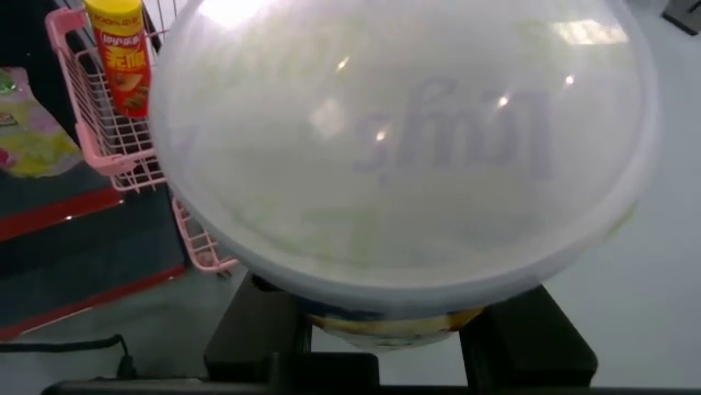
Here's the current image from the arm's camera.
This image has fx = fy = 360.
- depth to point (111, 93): 23.5 inches
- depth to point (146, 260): 40.4 inches
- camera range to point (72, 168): 26.9 inches
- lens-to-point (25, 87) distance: 21.5 inches
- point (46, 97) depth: 22.8 inches
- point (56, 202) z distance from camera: 26.1 inches
